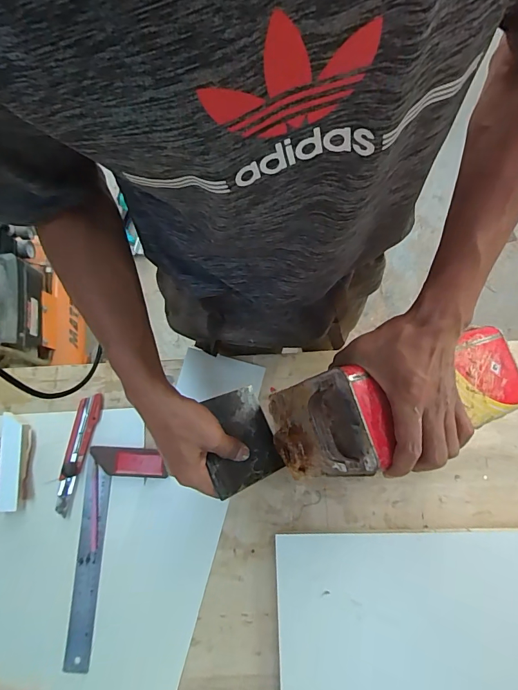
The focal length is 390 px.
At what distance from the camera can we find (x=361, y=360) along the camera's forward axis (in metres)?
0.378

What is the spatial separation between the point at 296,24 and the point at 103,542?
63.3 cm

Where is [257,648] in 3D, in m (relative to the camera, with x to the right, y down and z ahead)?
(-0.002, 0.421, 0.547)

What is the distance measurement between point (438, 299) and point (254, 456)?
259mm

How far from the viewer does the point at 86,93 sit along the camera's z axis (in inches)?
7.41

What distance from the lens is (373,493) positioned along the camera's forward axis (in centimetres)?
59.5

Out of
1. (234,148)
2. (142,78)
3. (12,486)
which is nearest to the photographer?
(142,78)

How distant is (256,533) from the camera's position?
1.896 ft

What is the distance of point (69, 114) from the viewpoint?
0.659ft

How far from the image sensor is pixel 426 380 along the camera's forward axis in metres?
0.356

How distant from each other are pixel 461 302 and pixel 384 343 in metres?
0.076

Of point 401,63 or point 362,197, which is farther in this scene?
point 362,197

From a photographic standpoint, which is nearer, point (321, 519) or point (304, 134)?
point (304, 134)

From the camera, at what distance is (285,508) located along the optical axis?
1.925 feet

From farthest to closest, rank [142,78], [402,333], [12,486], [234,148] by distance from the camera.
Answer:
1. [12,486]
2. [402,333]
3. [234,148]
4. [142,78]

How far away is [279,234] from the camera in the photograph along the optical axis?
311 millimetres

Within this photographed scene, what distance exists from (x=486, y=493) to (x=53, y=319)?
1127 mm

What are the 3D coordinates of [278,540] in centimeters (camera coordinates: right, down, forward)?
(2.7, 27.8, 56.2)

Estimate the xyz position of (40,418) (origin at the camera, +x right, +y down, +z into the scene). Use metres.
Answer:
(-0.335, 0.112, 0.606)

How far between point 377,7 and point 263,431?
0.405 meters

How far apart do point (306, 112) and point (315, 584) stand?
1.881 ft

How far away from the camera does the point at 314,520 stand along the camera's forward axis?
0.584 metres

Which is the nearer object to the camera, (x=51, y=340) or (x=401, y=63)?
(x=401, y=63)
